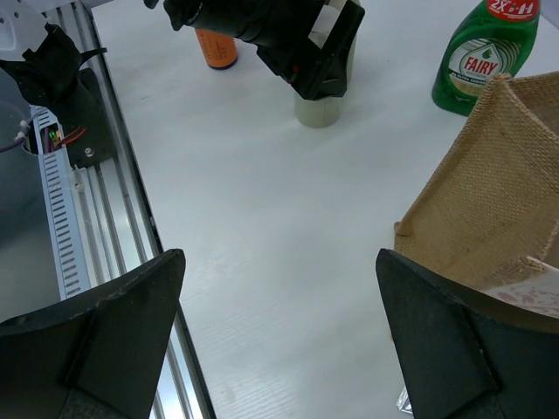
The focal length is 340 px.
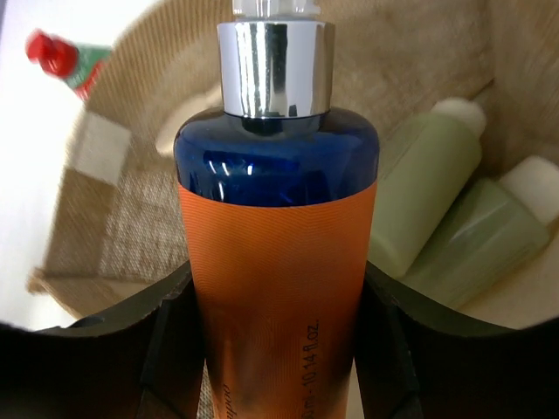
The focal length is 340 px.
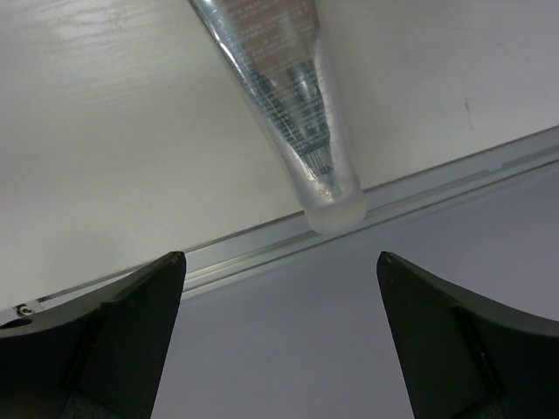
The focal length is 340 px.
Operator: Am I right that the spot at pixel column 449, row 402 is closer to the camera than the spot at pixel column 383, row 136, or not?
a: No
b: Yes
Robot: b
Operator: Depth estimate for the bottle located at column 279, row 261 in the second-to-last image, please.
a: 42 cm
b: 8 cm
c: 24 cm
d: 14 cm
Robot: b
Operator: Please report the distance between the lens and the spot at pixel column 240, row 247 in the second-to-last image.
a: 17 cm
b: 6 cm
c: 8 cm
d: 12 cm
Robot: c
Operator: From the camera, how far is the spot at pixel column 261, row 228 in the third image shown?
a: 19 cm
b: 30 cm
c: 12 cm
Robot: b
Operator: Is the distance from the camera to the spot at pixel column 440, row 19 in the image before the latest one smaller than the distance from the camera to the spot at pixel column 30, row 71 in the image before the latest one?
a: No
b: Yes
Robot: b
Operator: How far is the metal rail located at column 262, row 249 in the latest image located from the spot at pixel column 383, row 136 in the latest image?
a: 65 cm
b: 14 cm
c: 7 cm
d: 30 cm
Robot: b
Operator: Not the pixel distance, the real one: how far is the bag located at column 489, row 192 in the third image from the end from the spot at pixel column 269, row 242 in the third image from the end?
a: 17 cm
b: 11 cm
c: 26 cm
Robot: c
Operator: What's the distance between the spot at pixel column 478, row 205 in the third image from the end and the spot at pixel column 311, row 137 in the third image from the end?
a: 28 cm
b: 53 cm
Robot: a
